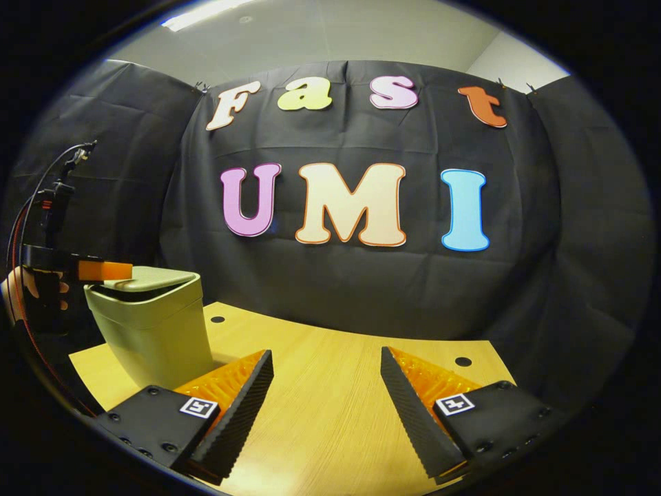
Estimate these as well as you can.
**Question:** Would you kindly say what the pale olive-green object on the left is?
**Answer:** It is a bin with a lid.

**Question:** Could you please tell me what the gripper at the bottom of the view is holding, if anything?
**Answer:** Nothing, it is empty.

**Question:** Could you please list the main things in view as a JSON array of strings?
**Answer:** ["green bin", "wooden table", "black cloth backdrop", "colourful letters", "gripper fingers", "ceiling light"]

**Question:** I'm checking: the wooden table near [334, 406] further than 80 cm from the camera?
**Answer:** no

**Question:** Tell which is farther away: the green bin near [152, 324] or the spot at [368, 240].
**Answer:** the spot at [368, 240]

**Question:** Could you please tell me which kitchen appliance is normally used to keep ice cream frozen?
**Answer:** A freezer.

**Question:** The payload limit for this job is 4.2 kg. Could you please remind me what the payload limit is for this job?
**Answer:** The payload limit is 4.2 kg.

